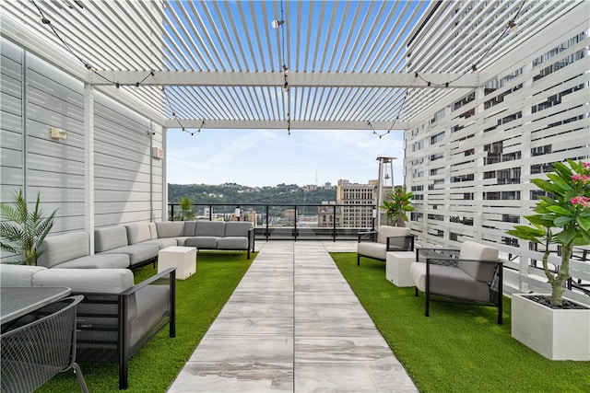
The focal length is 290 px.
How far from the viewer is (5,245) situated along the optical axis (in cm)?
349

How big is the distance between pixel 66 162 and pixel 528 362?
6.27 metres

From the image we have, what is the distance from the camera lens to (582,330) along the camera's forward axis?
89.6 inches

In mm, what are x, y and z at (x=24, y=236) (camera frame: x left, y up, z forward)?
(3274, -480, 3562)

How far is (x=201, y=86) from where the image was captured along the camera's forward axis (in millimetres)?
5609

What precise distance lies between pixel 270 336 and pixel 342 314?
0.90m

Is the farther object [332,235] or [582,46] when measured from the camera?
[332,235]

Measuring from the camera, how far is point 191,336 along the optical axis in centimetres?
260

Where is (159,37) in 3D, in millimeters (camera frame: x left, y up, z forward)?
(1792, 2116, 3906)

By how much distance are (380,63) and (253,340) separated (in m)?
4.20

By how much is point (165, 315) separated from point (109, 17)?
3566mm

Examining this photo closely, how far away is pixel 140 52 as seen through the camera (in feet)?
14.9

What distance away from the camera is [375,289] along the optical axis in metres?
4.06

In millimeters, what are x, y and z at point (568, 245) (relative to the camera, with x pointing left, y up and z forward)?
(-2245, -401, 2418)

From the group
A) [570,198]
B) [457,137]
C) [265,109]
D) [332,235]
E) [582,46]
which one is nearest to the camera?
[570,198]

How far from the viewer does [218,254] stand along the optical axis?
676 centimetres

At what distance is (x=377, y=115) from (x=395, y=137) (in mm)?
1533

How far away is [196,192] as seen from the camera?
8.70 metres

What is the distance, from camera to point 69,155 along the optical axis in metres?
4.82

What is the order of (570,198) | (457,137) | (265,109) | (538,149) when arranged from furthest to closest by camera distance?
(265,109) → (457,137) → (538,149) → (570,198)

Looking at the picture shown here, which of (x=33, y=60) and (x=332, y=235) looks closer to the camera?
(x=33, y=60)

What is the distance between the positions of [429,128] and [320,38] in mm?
3595
